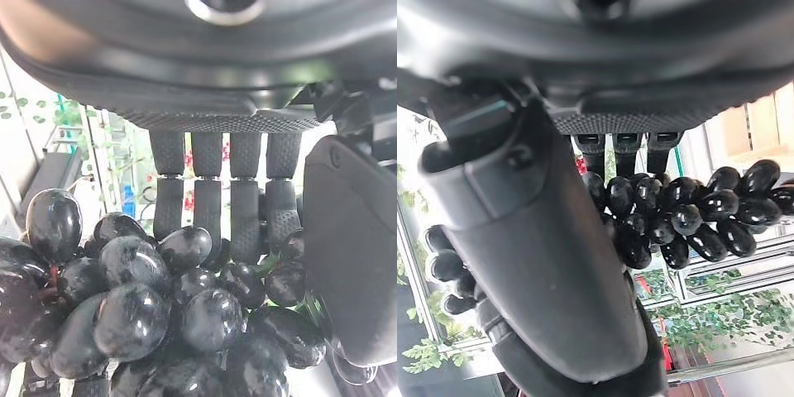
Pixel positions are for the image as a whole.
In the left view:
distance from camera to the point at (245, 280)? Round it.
I'd say 9 cm.
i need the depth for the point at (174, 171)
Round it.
14 cm or so.
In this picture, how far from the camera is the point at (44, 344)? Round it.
The point at (44, 344) sits about 8 cm away.
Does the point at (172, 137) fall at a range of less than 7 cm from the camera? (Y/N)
N.
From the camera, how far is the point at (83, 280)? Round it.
The point at (83, 280) sits about 8 cm away.
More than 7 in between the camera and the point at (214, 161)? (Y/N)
N.
